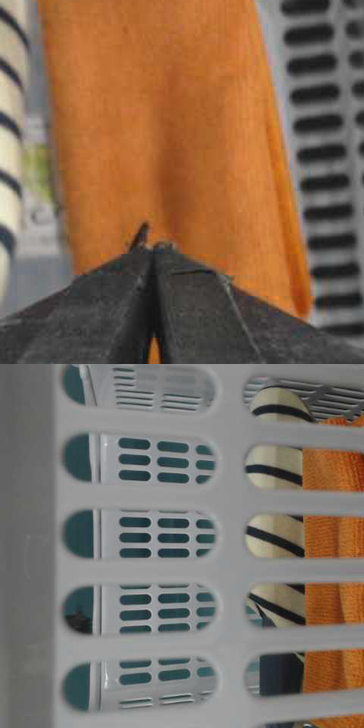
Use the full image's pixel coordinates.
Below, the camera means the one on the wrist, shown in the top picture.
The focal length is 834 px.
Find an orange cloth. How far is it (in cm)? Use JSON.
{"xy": [164, 115], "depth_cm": 27.9}
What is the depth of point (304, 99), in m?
0.392
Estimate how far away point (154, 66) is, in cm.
27.6
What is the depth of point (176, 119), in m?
0.278
